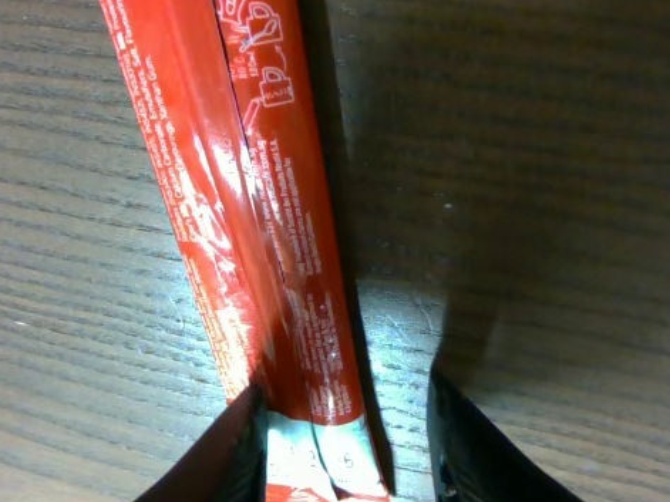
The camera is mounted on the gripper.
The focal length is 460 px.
Query: the depth at point (6, 223) in mm?
Result: 96
Query: distance camera point (599, 266)
Report lengths in mm.
Result: 80
Query: Camera-to-point (325, 165) range in mm?
Result: 81
